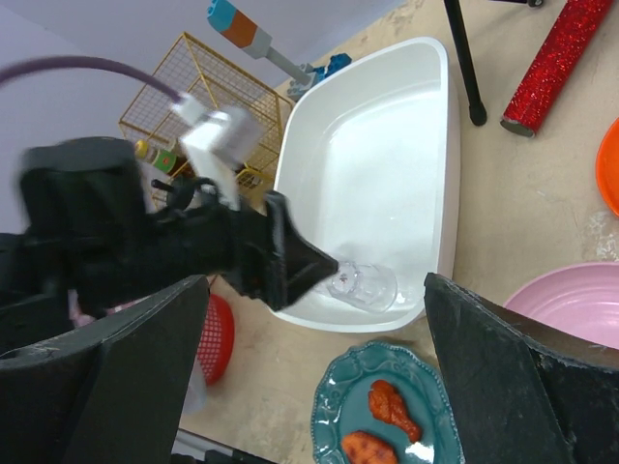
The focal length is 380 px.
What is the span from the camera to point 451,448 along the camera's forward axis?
1.196ft

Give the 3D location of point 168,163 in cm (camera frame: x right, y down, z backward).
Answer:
(-26.4, -13.2, -67.3)

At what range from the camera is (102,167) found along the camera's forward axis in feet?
0.725

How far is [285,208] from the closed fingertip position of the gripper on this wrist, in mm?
147

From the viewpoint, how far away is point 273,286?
0.311 metres

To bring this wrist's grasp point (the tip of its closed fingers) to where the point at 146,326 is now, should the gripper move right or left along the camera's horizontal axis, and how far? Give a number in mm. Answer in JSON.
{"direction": "left", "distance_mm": 43}

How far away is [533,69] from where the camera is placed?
0.391 m

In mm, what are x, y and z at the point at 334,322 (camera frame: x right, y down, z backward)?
(20, 99, -447)

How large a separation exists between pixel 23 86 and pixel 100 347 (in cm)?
86.8

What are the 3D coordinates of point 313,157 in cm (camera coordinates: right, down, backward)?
(-0.6, -13.2, -62.0)

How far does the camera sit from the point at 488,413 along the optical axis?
3.68 inches

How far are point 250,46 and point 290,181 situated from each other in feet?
0.684

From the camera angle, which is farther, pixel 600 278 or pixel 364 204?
pixel 364 204

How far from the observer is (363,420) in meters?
0.451

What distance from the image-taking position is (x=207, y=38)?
0.758 meters

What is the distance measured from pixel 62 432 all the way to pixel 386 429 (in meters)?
0.420

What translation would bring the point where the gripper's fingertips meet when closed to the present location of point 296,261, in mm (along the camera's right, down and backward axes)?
(-16, 2, -179)

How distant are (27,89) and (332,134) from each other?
593mm

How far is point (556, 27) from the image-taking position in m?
0.383

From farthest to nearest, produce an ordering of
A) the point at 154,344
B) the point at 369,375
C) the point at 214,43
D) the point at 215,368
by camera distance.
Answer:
the point at 214,43
the point at 215,368
the point at 369,375
the point at 154,344

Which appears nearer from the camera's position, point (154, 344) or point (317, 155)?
point (154, 344)

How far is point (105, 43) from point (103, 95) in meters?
0.105

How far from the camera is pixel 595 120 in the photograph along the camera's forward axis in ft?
1.207

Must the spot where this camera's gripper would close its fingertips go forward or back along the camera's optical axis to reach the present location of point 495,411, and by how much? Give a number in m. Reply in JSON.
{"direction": "back", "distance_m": 0.059}

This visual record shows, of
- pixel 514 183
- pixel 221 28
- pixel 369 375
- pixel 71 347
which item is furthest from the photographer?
pixel 221 28

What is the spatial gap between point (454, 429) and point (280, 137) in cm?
54.7

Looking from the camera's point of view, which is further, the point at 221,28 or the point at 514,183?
the point at 221,28
